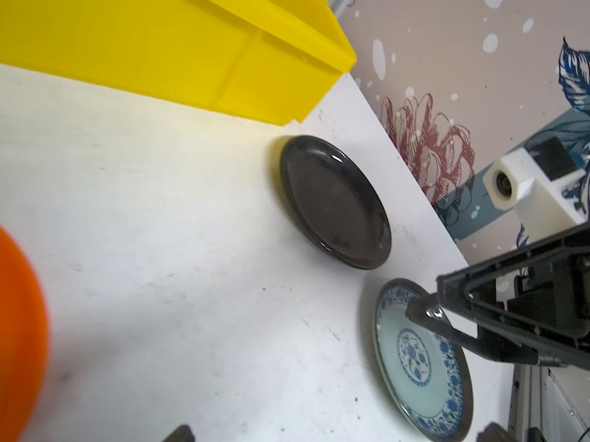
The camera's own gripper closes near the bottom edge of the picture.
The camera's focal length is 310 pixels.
Prompt: how much to nudge the hand left or right for the yellow bin at (245,57)
Roughly is fine.
Response: 68 millimetres left.

Prompt: Suppose you drive the end effector forward by 400 millimetres. Would you still come up short of the yellow bin at (245,57)? Reply YES or NO.
Response: NO.

Prompt: Wrist camera view: which way, up or down, to aim the gripper at the yellow bin at (245,57)?
Response: Up.

